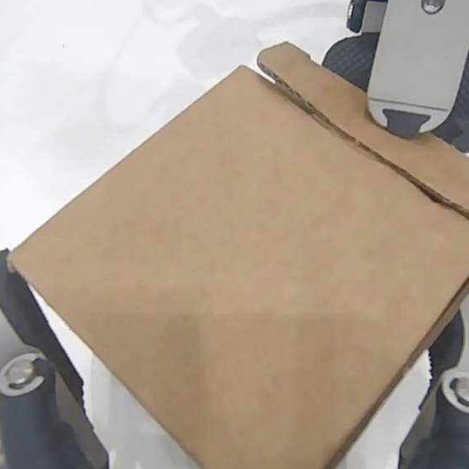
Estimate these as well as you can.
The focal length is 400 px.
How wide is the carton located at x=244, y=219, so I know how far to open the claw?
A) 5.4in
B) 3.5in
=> B)
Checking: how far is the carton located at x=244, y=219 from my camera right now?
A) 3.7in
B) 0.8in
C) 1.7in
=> A)
